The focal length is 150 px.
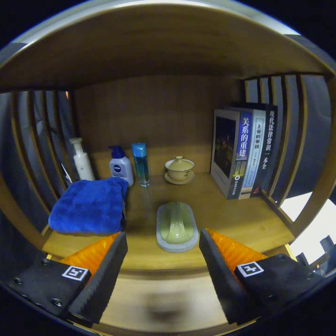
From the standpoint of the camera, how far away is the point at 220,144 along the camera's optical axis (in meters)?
0.372

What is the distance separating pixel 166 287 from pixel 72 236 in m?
0.215

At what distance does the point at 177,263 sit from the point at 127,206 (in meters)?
0.193

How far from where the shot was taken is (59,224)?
0.704 ft

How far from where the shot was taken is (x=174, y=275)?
0.195 metres

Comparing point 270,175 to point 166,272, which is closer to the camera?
point 166,272

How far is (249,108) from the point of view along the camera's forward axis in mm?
277

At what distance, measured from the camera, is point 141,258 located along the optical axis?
20.4 centimetres

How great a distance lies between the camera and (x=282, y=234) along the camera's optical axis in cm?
20.9

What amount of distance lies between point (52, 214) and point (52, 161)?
0.462ft

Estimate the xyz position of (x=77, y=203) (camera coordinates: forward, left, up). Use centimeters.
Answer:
(26.2, 18.3, -8.2)

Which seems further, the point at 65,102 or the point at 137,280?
the point at 65,102

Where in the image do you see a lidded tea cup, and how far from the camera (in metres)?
(179, 169), 0.384 metres

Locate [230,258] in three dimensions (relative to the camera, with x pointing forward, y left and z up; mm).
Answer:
(82, -44, -72)

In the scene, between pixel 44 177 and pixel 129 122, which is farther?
pixel 129 122

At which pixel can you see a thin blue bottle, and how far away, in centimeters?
(141, 164), 38.7 centimeters

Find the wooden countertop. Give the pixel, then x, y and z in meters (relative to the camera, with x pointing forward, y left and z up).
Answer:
(233, 219), at (0.278, -0.135, -0.120)

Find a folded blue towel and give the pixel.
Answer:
(89, 206)

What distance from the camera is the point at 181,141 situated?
43.4 cm

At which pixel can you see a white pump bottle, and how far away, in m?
(82, 161), 0.363 m

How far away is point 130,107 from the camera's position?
379 mm

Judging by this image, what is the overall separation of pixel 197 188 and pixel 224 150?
0.136 meters
